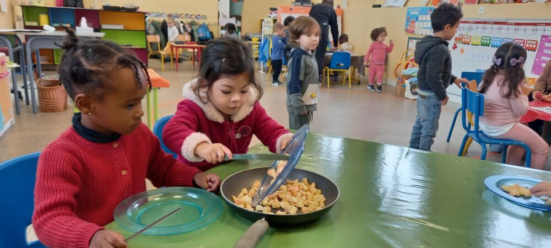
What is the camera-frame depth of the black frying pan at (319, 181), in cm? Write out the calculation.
Edge pixels: (220, 190), (339, 196)
Physical span parallel to the image plane ≈ 33.4 cm
Apparent span = √((339 - 220)² + (196 - 190)²) = 119 px
Focal length ≈ 380 px
Distance = focal length × physical span / apparent span = 380 × 33.4 / 119 = 106.7 cm
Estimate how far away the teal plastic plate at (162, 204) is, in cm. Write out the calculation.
Edge pixels: (113, 214), (223, 208)
Physical span parallel to the image plane ≈ 27.1 cm
Apparent span = √((223 - 113)² + (214 - 208)²) = 110 px
Distance = focal length × physical span / apparent span = 380 × 27.1 / 110 = 93.6 cm
